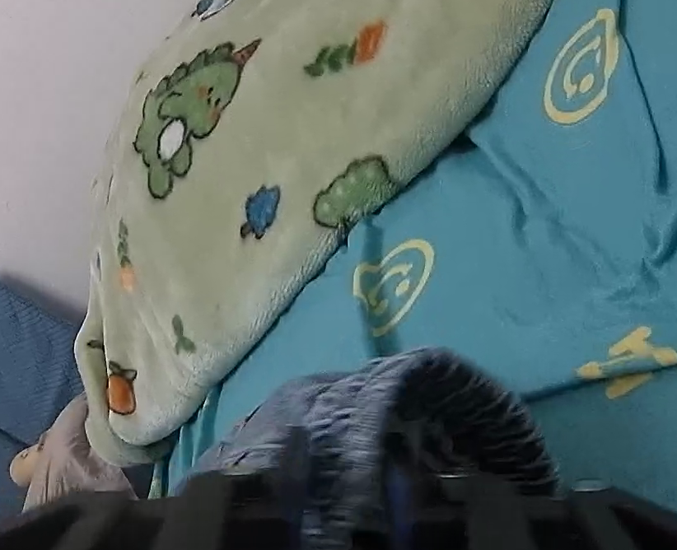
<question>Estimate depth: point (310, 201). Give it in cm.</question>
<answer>Its depth is about 45.8 centimetres.</answer>
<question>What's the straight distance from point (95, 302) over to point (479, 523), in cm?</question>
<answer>Looks like 82.1 centimetres.</answer>
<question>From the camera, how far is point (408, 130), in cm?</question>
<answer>Somewhere near 40.6 centimetres.</answer>
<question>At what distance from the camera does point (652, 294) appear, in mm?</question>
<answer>The camera is 198 millimetres from point (652, 294).</answer>
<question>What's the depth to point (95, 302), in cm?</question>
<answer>Around 81.6 centimetres.</answer>
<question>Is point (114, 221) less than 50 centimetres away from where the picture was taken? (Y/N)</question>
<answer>N</answer>
